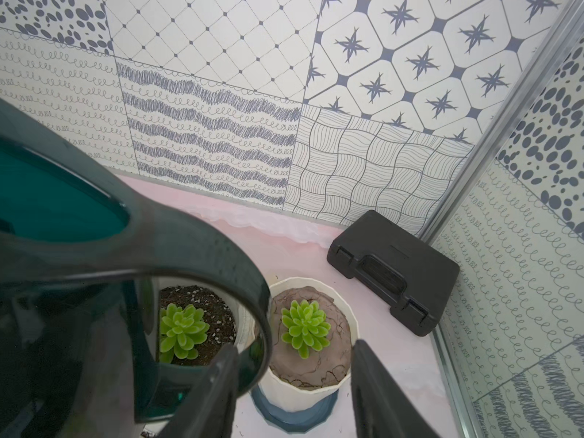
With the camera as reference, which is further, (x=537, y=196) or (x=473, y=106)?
(x=473, y=106)

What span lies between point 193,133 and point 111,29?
23.0 centimetres

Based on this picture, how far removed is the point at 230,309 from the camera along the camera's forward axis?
0.33m

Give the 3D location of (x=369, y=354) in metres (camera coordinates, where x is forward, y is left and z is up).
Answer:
(0.085, -0.027, -0.043)

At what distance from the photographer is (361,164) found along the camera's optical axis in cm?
58.6

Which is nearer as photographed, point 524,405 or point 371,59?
point 524,405

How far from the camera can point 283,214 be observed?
26.83 inches

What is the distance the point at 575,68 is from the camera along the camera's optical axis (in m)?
0.38

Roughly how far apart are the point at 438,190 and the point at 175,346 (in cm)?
62.4

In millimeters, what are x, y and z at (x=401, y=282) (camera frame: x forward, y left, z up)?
(486, -216, -117)

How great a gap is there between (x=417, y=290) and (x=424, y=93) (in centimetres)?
36.1

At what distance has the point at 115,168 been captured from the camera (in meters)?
0.69

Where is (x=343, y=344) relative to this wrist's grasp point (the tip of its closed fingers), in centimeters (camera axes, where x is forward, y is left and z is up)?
(22.2, -6.6, -10.1)

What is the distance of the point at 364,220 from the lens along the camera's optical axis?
0.60m

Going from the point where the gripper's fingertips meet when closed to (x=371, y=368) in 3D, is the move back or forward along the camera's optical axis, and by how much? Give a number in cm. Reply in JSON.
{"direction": "back", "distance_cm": 1.8}

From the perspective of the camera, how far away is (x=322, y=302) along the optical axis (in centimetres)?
35.3

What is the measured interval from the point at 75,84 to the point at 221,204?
0.42 meters

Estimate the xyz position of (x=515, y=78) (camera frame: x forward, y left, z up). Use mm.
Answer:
(454, -420, 246)

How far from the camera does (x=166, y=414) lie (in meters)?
0.11

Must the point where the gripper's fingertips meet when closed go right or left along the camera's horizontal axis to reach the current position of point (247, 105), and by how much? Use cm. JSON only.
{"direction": "left", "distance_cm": 9.9}

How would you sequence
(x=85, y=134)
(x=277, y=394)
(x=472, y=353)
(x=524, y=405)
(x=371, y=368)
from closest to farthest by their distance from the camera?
(x=371, y=368), (x=277, y=394), (x=524, y=405), (x=472, y=353), (x=85, y=134)

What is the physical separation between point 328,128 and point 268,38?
202 millimetres

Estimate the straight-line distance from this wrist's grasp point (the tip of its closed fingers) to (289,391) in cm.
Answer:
20.2

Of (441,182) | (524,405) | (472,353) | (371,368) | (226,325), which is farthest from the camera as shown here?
(441,182)

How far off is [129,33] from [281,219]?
0.49 meters

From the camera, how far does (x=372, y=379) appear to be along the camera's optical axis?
0.07 metres

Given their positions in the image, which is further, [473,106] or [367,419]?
[473,106]
